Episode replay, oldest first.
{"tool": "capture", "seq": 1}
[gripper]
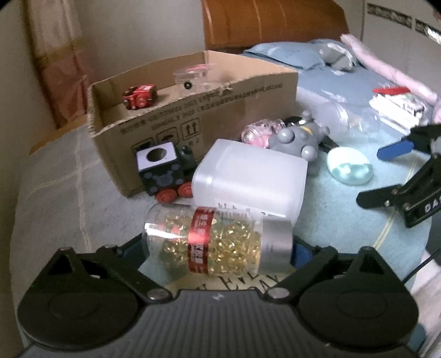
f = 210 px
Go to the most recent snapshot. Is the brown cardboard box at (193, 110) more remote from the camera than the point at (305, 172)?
Yes.
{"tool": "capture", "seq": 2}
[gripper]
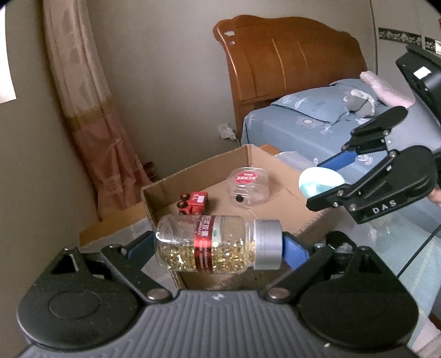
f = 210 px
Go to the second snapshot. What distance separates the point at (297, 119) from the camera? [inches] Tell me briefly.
Roughly 38.9 in from the viewpoint.
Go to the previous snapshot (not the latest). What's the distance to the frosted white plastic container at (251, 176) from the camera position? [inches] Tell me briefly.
Approximately 5.9 in.
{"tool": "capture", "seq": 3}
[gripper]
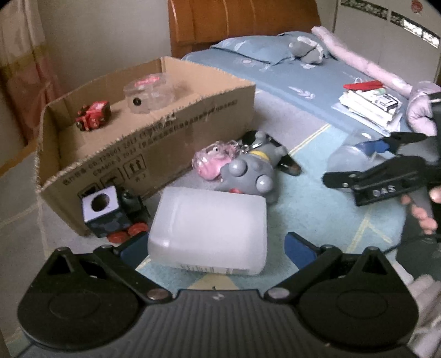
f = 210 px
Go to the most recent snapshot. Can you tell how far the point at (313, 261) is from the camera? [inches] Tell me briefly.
Estimated at 3.0 in.
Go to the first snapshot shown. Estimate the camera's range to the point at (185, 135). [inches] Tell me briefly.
Approximately 7.4 in.
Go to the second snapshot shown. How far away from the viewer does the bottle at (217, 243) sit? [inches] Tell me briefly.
4.9 in from the camera.
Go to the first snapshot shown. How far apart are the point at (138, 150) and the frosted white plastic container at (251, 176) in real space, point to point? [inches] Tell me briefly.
roughly 3.9 in
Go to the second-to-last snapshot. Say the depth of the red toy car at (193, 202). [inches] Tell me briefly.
About 14.1 in.
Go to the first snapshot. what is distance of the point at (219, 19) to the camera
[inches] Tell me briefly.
It's roughly 34.8 in from the lens.
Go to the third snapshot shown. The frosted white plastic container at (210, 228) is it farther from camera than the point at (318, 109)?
No.
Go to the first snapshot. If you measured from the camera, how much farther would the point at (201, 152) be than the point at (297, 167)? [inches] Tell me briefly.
Close to 2.4 in.
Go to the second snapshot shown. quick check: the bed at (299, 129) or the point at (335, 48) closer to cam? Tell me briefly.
Looks like the bed at (299, 129).
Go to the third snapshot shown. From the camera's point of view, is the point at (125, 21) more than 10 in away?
Yes.
